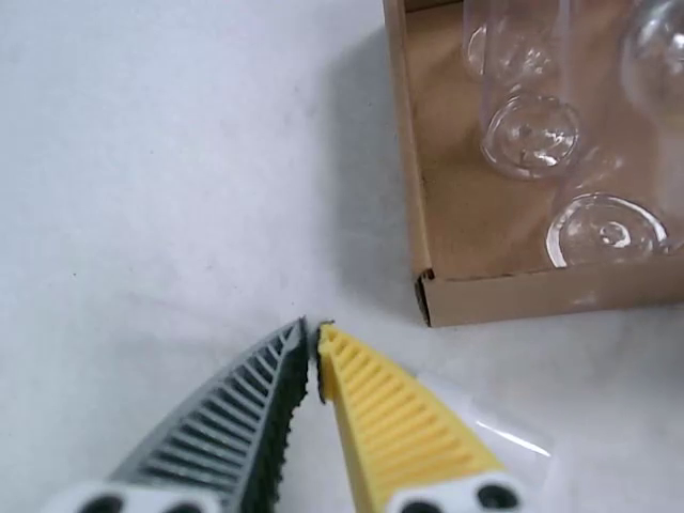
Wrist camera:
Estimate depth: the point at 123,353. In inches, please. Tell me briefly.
About 7.5 inches.

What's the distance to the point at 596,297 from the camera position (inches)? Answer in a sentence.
That's 5.7 inches.

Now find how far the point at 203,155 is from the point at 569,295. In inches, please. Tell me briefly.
Approximately 6.5 inches.

